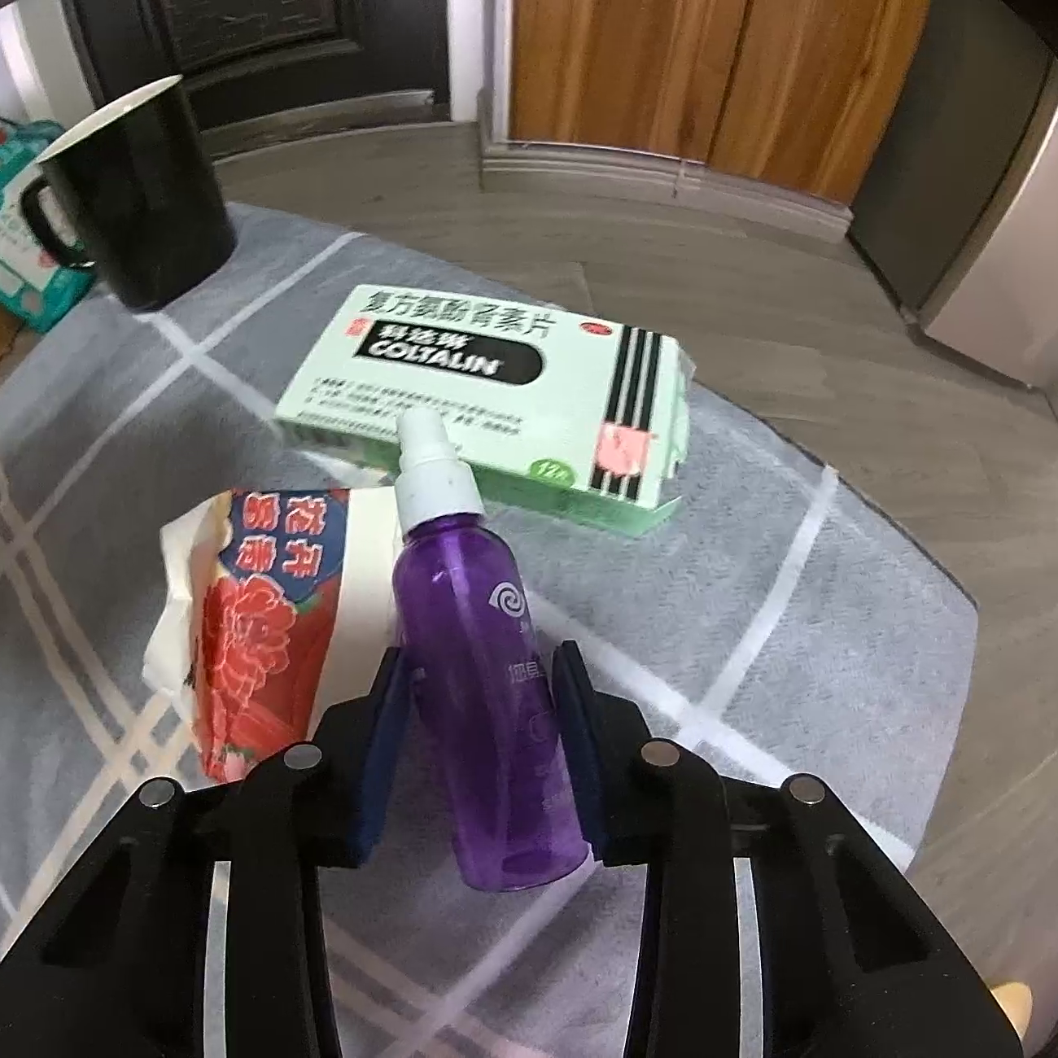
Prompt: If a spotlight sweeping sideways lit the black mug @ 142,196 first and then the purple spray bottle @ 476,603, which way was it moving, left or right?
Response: right

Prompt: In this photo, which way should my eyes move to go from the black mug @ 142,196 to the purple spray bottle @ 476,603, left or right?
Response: right

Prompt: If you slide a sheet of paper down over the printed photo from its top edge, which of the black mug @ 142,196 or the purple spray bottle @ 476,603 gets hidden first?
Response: the black mug

